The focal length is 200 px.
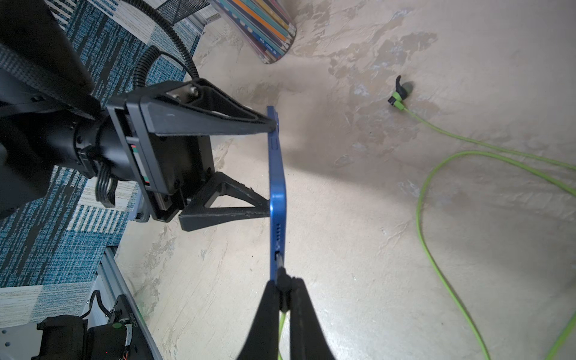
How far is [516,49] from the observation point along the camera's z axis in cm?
18.5

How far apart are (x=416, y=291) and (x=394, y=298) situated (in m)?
0.020

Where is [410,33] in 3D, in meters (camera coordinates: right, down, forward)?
(0.153, -0.166, 0.246)

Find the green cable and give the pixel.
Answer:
(420, 203)

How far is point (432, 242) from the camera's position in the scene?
0.601 feet

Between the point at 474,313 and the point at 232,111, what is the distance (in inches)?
9.59

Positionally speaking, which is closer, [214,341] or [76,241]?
[214,341]

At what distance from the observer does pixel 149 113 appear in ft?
0.429

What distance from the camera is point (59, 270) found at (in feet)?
1.846

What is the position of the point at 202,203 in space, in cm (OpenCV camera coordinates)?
(-7.8, 2.2, 19.1)

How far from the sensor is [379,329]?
188mm

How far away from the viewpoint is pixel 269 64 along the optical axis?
393 millimetres

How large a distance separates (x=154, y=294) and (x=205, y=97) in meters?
0.426

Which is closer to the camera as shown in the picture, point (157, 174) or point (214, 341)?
point (157, 174)

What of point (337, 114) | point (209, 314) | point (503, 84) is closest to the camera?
point (503, 84)

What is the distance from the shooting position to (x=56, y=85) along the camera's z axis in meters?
0.143

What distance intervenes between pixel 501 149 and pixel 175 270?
49.6 cm

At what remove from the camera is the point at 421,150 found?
208 millimetres
